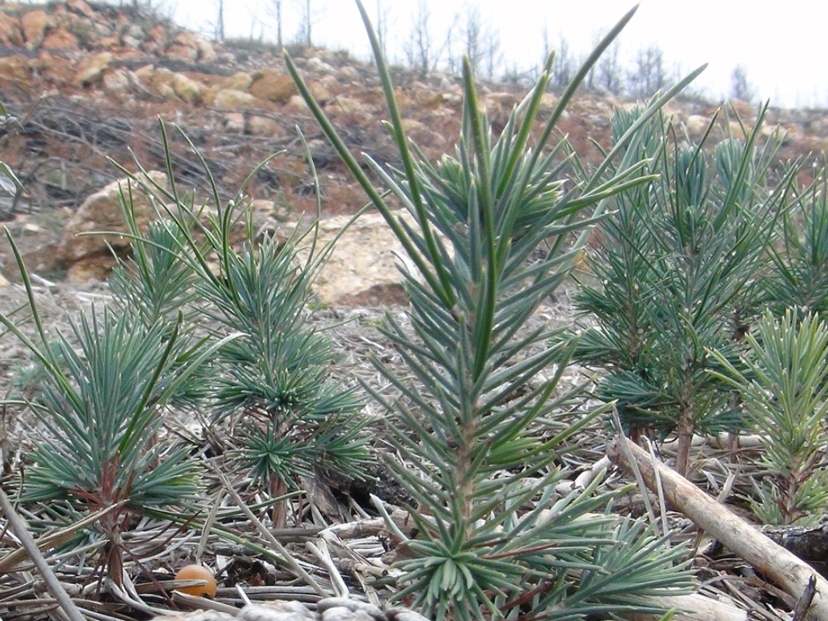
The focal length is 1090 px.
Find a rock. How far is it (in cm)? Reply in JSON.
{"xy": [102, 223], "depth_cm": 140.4}
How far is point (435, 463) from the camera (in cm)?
25.0
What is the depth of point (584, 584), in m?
0.256
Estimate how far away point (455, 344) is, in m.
0.237
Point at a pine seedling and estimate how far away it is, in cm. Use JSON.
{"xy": [509, 412], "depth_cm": 23.4}
